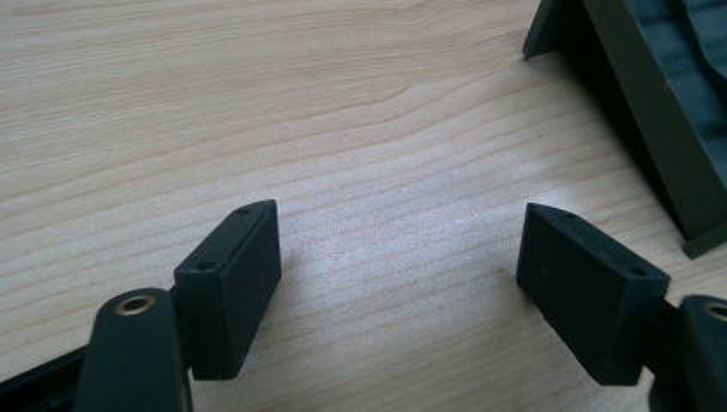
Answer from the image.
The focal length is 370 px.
- d_depth(pixel (390, 308), pixel (192, 273)) (cm): 4
- pixel (396, 30) z-depth (cm): 16
- spatial distance pixel (696, 239) to pixel (390, 308) (cm): 9
- nearer of pixel (388, 315) and pixel (311, 139): pixel (388, 315)
- pixel (71, 241) z-depth (cm): 11
